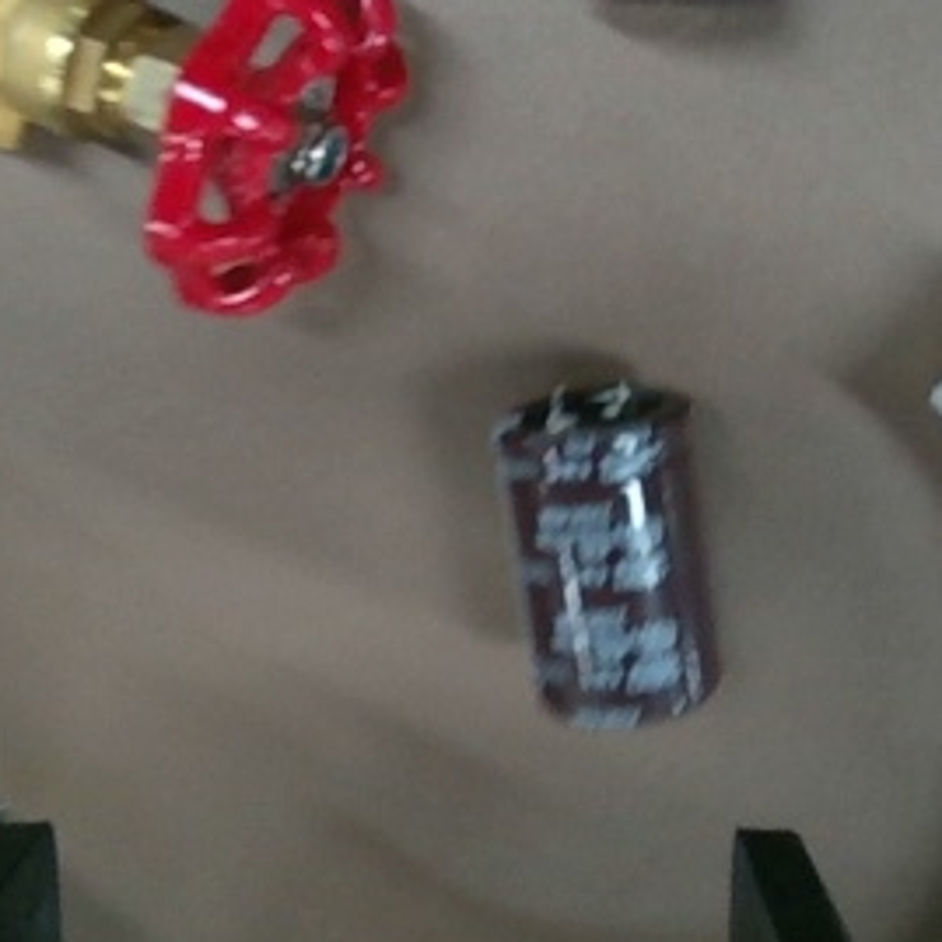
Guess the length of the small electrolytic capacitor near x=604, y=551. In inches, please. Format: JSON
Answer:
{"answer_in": 2.1}
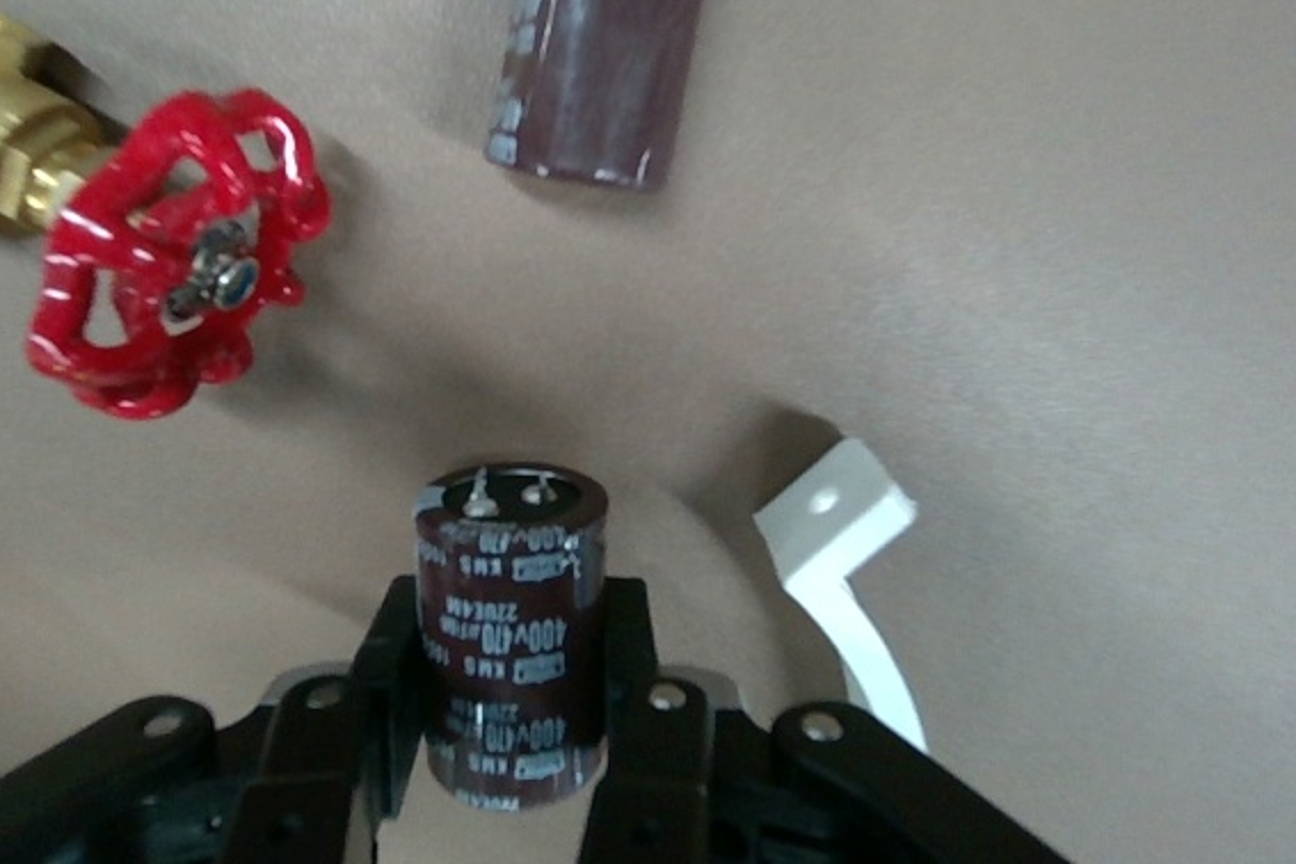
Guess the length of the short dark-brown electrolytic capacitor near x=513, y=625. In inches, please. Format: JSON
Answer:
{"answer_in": 2.2}
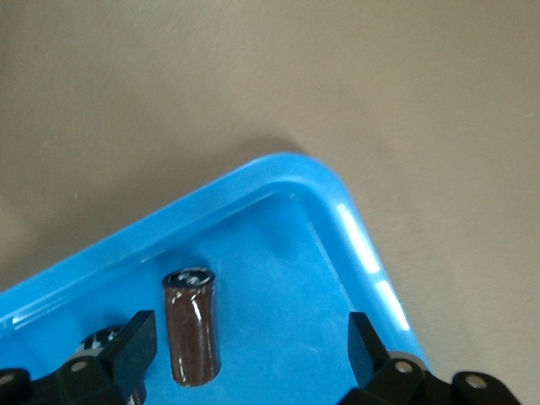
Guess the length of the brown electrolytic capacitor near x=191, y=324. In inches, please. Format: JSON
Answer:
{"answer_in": 2.5}
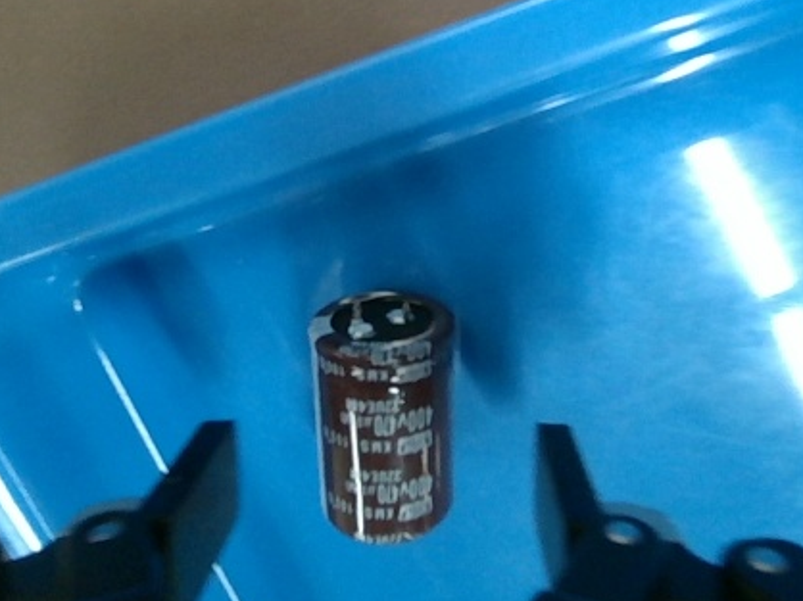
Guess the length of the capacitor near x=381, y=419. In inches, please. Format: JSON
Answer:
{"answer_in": 2.0}
